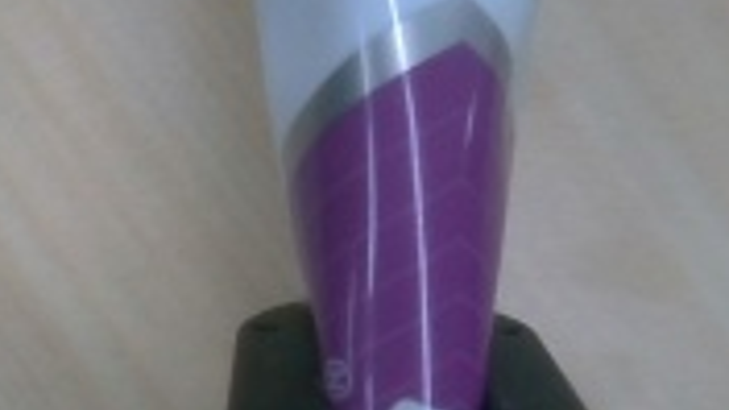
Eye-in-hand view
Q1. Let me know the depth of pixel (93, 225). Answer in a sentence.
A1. I'd say 13.3 cm.

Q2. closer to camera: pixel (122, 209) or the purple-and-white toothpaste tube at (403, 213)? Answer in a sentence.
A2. The purple-and-white toothpaste tube at (403, 213) is nearer.

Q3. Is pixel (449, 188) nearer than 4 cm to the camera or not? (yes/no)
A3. No.

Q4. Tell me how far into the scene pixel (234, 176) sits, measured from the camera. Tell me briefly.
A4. Around 13.7 cm.

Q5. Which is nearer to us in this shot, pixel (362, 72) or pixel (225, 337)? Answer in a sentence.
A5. The nearer one is pixel (362, 72).

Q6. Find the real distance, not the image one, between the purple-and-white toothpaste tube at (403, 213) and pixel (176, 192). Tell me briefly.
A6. 6.5 cm or so.

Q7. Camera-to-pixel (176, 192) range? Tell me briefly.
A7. Approximately 13.6 cm.

